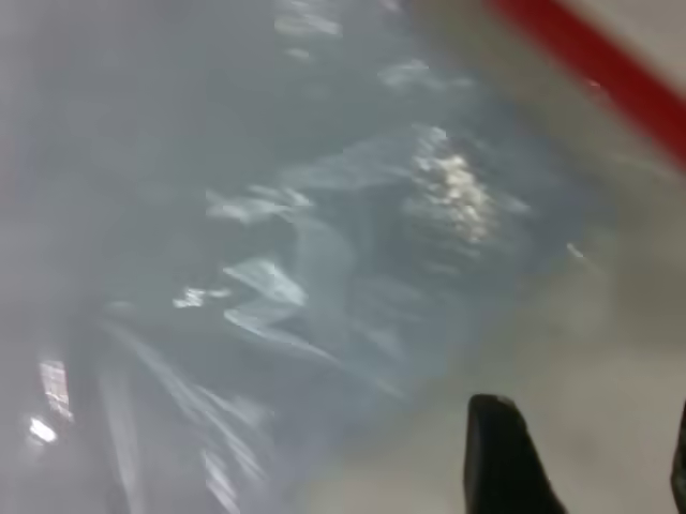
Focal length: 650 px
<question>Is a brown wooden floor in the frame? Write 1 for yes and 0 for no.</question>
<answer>0</answer>
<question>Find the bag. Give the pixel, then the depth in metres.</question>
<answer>323,214, 0.174 m</answer>
